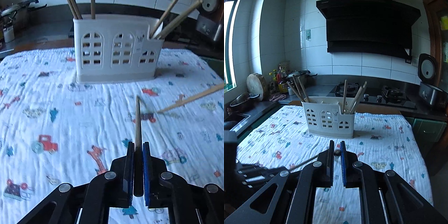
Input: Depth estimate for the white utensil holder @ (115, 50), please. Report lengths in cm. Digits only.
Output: 27.8
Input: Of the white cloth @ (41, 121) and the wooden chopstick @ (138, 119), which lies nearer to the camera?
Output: wooden chopstick
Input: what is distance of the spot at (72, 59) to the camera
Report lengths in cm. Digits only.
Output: 40.6
